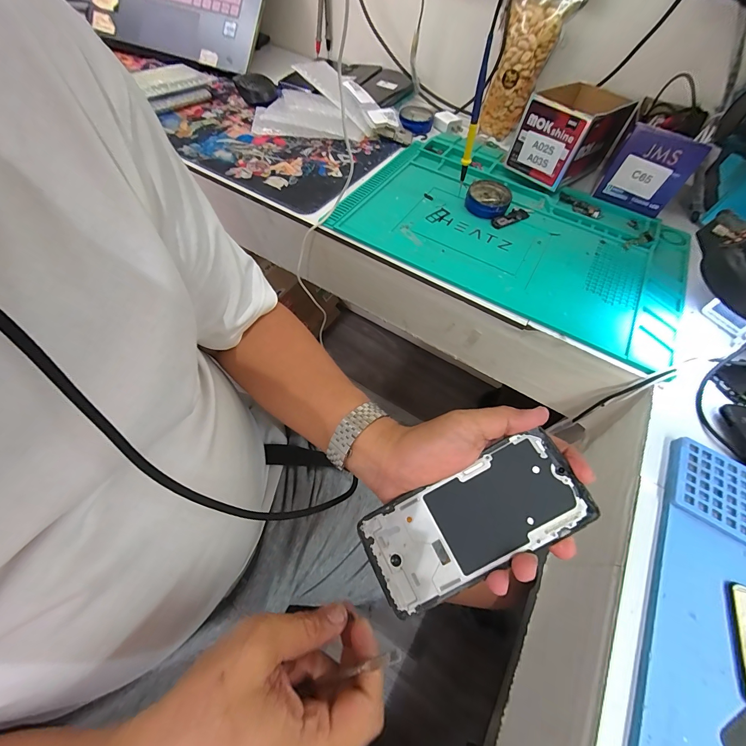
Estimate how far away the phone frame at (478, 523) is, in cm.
24.2
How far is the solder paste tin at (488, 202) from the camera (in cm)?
47.8
